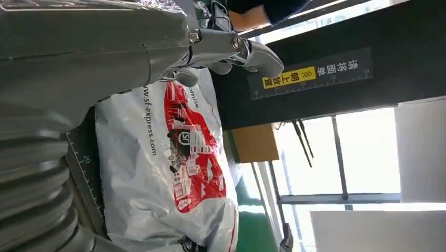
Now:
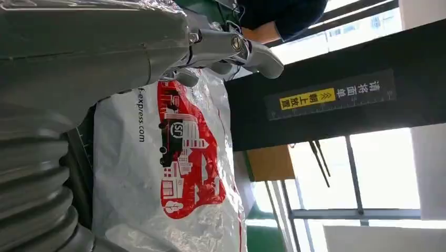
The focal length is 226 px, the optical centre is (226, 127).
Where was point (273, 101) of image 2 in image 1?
[256, 80]
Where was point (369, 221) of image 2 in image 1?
[353, 205]
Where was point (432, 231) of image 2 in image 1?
[410, 213]
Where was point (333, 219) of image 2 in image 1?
[319, 204]
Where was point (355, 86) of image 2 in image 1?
[335, 65]
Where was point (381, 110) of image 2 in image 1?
[359, 88]
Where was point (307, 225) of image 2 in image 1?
[295, 210]
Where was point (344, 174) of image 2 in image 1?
[331, 161]
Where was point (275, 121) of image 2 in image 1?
[258, 100]
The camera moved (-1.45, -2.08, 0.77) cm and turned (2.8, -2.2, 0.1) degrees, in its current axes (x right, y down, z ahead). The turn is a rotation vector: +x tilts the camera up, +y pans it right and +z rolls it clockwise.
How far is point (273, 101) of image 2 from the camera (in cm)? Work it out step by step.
Same point in image 1: (256, 80)
Lens distortion: small
Without the rotation = (256, 80) rotated by (-2.8, 2.2, -0.1) degrees = (265, 91)
Parallax in y = 91 - 101 = -10 px
Pixels from centre = 91 - 127 = -36 px
Depth = (focal length * move down - pixels from centre * move ahead) / parallax = (226 * (-2.08) - (-36) * 0.77) / (-10) = (-470.08 - (-27.72)) / (-10) = -442.36 / (-10) = 44.2 cm
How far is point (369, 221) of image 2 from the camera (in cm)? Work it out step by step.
Same point in image 1: (353, 205)
Lens distortion: small
Without the rotation = (353, 205) rotated by (-2.8, 2.2, -0.1) degrees = (367, 219)
Parallax in x = 367 - 369 = -2 px, too small to triangulate
Depth ~ 290.2 cm
